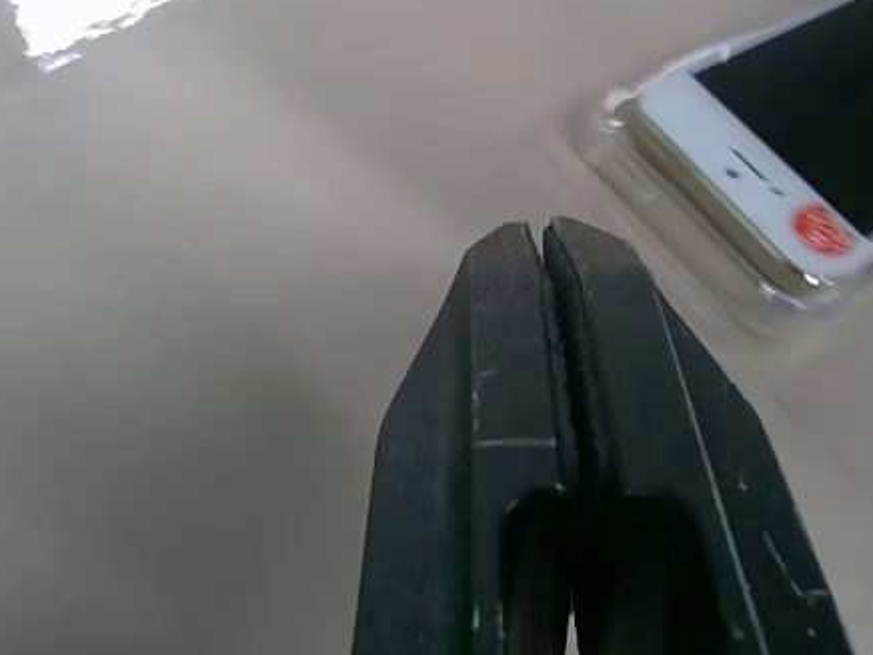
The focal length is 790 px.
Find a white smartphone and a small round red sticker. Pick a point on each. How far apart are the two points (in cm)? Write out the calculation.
White smartphone: pixel (823, 135), depth ≈ 16.1 cm
Small round red sticker: pixel (819, 229), depth ≈ 14.6 cm
Offset in the image plane ≈ 2.0 cm
Depth offset = 16.1 - 14.6 = 1.5 cm
Total distance = sqrt(offset in the image plane^2 + depth offset^2) = sqrt(2.0^2 + 1.5^2) = 2.5 cm
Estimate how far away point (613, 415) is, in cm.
6.2
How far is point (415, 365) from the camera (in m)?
0.070
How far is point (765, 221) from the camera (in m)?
0.147
